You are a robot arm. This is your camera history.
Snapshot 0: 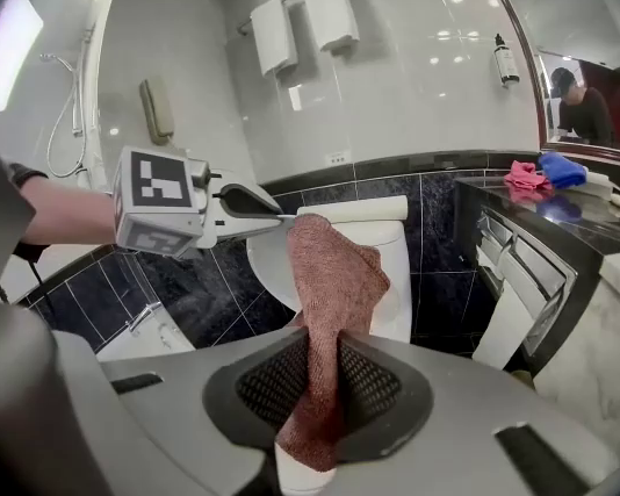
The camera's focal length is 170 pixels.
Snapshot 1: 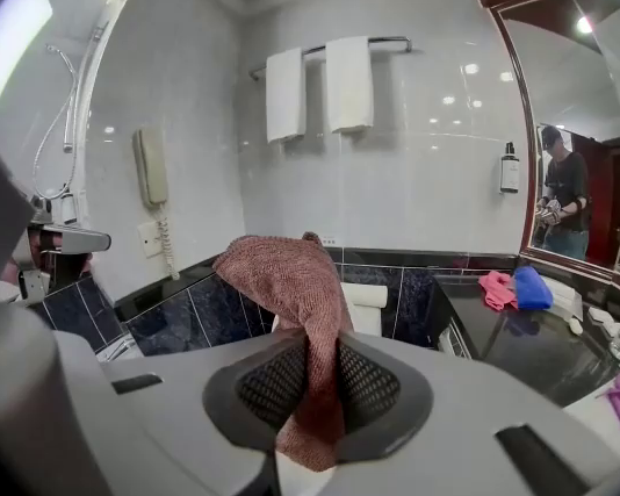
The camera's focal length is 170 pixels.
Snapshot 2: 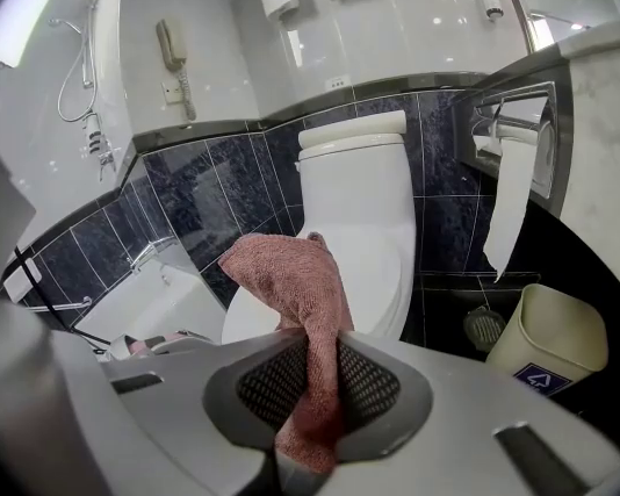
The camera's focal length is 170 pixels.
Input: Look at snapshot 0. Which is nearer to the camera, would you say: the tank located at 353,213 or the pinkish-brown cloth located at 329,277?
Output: It looks like the pinkish-brown cloth is nearer.
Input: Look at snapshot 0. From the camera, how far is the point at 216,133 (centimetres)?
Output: Around 56.6 cm.
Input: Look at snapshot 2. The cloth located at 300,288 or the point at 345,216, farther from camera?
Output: The point at 345,216 is more distant.
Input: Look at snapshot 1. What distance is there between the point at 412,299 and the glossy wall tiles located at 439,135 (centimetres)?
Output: ~59.4 cm
